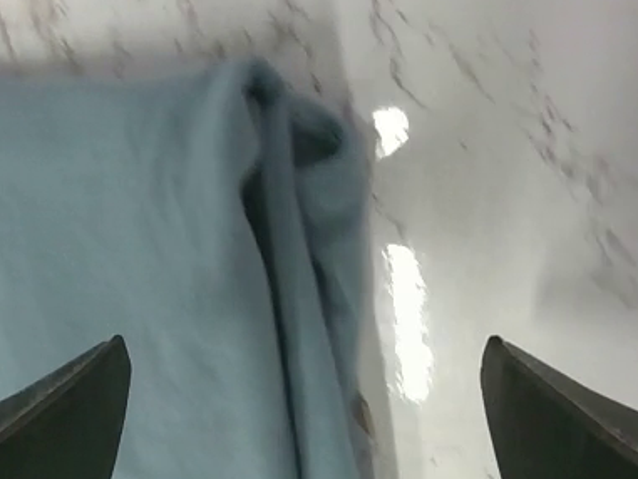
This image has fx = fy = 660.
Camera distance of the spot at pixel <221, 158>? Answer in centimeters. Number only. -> 15.2
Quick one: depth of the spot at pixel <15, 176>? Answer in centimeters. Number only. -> 19.1
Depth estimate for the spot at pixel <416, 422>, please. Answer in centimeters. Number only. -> 19.1
